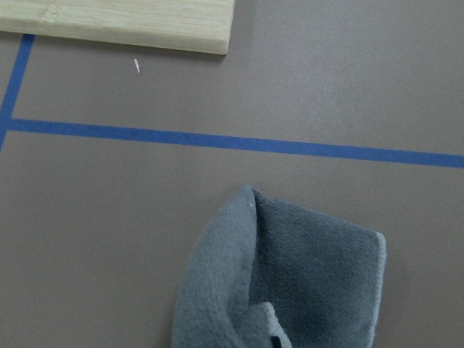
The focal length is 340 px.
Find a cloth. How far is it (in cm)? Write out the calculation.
Pixel: (272, 259)
Endpoints: (188, 264), (381, 288)
Size in the image = sqrt((381 - 188)^2 + (288 - 264)^2) = 194 px
Physical size: about 12.7 cm
Distance from the camera = focal length * physical size / size in the image = 340 * 12.7 / 194 = 22.3 cm
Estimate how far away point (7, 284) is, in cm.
22.2
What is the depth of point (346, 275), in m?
0.22
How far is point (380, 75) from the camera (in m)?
0.28
